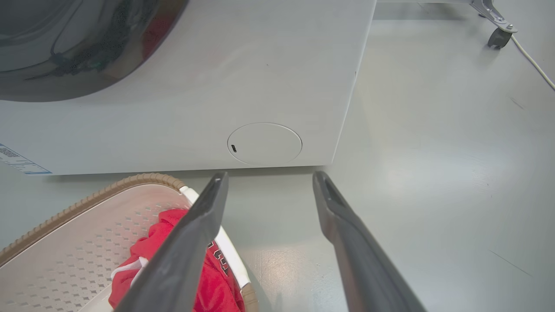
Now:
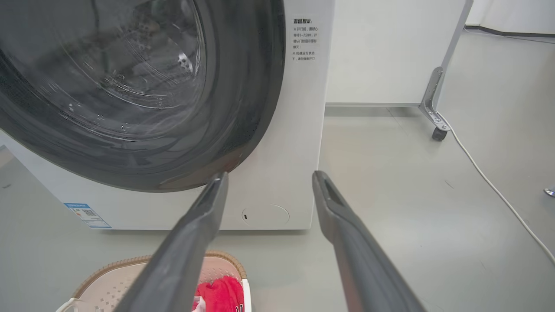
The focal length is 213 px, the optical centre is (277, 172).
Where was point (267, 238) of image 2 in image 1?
[269, 180]
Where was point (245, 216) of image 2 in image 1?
[233, 148]
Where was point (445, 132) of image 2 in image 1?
[509, 35]
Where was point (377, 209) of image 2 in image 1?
[422, 136]
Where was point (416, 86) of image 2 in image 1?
out of view
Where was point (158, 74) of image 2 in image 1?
out of view
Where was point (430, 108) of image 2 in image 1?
[487, 4]
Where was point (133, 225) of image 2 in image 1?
[77, 167]
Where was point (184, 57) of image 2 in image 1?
out of view
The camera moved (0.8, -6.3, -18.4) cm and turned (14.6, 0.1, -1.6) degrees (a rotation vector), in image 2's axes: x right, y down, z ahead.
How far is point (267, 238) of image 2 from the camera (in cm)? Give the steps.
In image 1: (269, 180)
Lens distortion: small
With the camera's turn undone = (269, 180) rotated by (-14.6, -0.1, 1.6) degrees = (267, 236)
Disparity in y = 236 - 238 = -2 px, too small to triangulate
Depth ≈ 58.9 cm
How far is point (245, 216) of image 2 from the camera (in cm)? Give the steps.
In image 1: (233, 148)
Lens distortion: small
With the camera's turn undone = (233, 148) rotated by (-14.6, -0.1, 1.6) degrees = (232, 201)
Disparity in y = 201 - 216 = -15 px
Pixels from centre = 201 - 172 = 29 px
Depth = (focal length · move down - pixels from centre · move ahead) / disparity = (213 · (-6.3) - 29 · (-18.4)) / (-15) = (-1341.9 - (-533.6)) / (-15) = -808.3 / (-15) = 53.9 cm
